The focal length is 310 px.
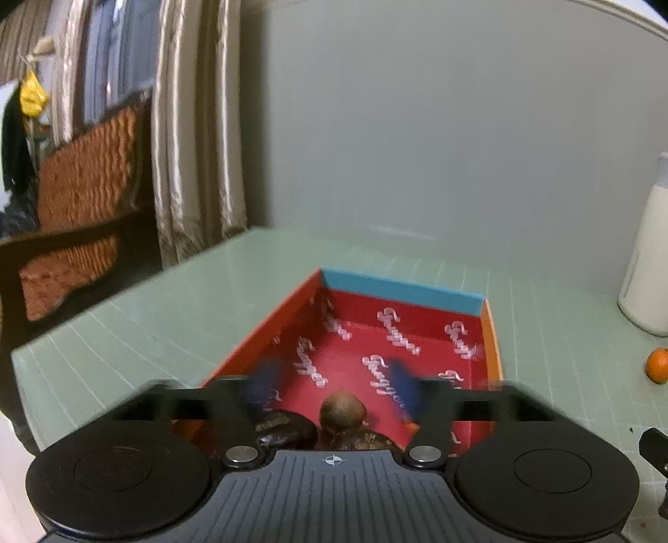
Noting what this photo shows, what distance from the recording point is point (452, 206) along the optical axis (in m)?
0.498

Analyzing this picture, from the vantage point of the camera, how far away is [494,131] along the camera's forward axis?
413 mm

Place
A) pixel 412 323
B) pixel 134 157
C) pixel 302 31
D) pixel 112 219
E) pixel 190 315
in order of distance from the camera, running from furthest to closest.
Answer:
1. pixel 134 157
2. pixel 112 219
3. pixel 302 31
4. pixel 190 315
5. pixel 412 323

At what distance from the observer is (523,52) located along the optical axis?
12.82 inches

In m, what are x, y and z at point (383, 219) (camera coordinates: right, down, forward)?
(0.094, -0.128, 0.569)

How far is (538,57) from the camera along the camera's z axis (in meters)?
0.316

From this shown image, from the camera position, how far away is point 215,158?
23.63 inches

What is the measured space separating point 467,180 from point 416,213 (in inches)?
4.38

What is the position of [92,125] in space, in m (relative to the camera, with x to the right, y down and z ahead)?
(-0.913, -0.617, 0.797)

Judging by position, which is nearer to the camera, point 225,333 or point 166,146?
point 225,333

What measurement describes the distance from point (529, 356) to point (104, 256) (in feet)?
3.149

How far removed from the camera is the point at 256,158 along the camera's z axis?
0.647m

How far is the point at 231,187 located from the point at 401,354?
20.24 inches

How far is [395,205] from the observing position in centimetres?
54.6

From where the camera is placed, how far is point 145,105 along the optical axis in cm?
57.8

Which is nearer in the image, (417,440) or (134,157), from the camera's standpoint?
(417,440)

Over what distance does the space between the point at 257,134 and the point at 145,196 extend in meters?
0.321

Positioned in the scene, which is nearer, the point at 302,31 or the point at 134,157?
the point at 302,31

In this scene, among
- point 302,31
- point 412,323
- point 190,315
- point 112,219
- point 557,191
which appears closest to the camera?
point 412,323

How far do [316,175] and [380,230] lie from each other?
0.564 feet

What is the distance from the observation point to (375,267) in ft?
1.527

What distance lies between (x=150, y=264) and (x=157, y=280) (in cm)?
35.8

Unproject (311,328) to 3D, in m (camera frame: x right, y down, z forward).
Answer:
(-0.021, 0.040, 0.302)
